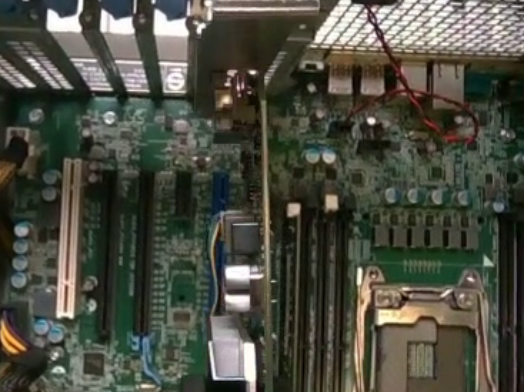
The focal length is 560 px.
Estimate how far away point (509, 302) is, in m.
0.313
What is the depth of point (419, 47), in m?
0.279
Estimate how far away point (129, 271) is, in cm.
31.5
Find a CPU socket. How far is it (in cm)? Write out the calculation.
Location: (423, 352)
Edges: (356, 359), (490, 359)
Size in pixels = 490 − 356 = 134 px
Real size ≈ 7.6 cm
Depth = focal length × real size / size in pixels = 560 × 7.6 / 134 = 31.8 cm
